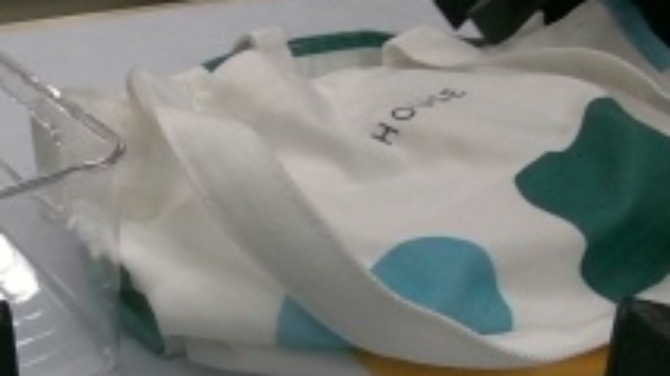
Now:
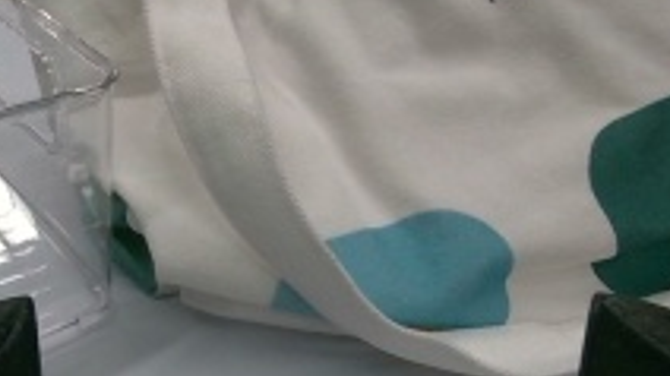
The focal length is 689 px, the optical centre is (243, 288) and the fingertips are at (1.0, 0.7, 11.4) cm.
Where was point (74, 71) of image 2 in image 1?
[83, 144]
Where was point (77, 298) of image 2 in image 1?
[86, 361]
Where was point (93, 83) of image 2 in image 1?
[102, 156]
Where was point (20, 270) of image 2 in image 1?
[30, 333]
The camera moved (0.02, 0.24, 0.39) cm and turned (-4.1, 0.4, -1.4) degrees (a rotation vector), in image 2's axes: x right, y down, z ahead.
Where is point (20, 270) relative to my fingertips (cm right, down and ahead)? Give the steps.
Match in image 1: (30, 333)
Lens distortion: small
Without the rotation = (30, 333) rotated by (4.1, -0.4, 1.4) degrees = (25, 278)
Shift in y = 278 − 270 = 8 px, too small to triangulate
Depth ≈ 19.0 cm
Right of the camera = (x − centre x) × depth ÷ focal length = (20 − 243) × 19.0 ÷ 689 = -6.1 cm
Down from the camera = (y − centre y) × depth ÷ focal length = (270 − 288) × 19.0 ÷ 689 = -0.5 cm
Offset = (right, down, depth) − fingertips = (-6.1, -0.5, 19.0) − (1.0, 0.7, 11.4) = (-7.1, -1.2, 7.6) cm
Between the fingers? no
